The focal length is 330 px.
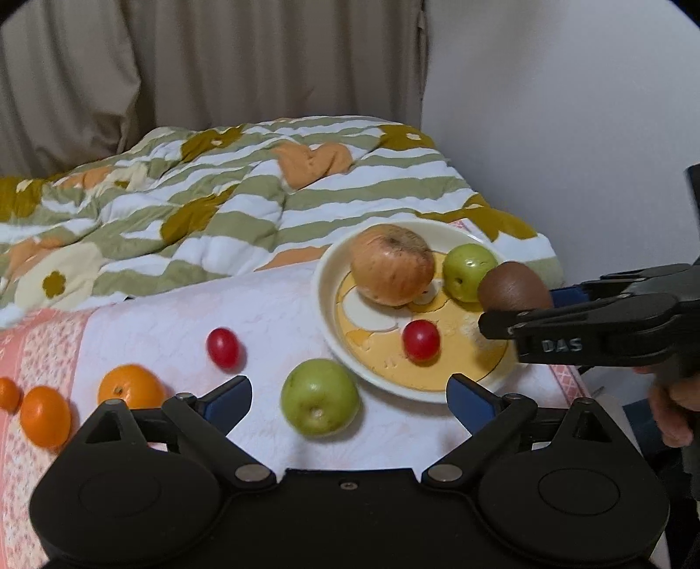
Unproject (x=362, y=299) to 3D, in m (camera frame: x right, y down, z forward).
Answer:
(0.012, -0.005, 0.298)

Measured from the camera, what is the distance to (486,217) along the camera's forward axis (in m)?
0.538

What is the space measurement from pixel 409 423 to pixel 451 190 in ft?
2.212

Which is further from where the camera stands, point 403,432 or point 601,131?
point 601,131

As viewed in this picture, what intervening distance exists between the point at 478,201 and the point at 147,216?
2.564 feet

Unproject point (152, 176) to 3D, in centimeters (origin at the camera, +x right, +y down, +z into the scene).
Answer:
(-60.8, -39.6, 81.8)

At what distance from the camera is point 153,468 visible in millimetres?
55

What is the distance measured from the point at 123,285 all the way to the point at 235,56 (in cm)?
99.0

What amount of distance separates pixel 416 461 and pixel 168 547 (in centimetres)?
20.7

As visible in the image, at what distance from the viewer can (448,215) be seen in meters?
0.589

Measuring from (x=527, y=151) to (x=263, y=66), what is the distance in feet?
3.287

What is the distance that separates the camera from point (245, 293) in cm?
30.8

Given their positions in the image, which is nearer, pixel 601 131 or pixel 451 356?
pixel 451 356

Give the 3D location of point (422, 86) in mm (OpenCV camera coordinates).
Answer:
(297, -885, 1085)

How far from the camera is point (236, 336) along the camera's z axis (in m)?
0.256

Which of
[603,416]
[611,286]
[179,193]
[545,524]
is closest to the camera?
[545,524]

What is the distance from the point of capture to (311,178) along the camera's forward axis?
0.784 meters

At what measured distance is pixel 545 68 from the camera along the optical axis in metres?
0.531

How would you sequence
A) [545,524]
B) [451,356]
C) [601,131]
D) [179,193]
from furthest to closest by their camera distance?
[179,193] → [601,131] → [451,356] → [545,524]

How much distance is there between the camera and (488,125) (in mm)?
828

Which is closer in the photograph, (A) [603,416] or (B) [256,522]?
(B) [256,522]

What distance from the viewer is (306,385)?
0.660ft

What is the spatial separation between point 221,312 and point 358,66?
130.4cm
